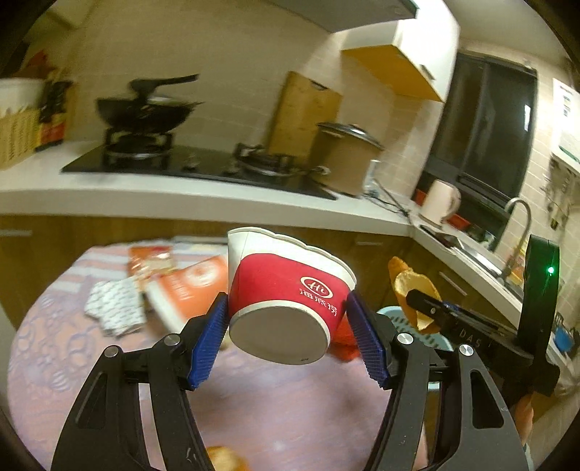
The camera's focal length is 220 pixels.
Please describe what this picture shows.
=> A black gripper holds a red and white container above a table with a patterned covering, with a kitchen counter, a stove bearing a wok, and a sink in the background.
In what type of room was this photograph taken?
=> A kitchen
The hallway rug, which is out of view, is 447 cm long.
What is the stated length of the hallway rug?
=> 447 cm
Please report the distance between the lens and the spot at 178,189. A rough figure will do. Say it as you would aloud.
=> thirty-five centimetres
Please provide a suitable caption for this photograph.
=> A robotic gripper holds a red and white container in a kitchen.
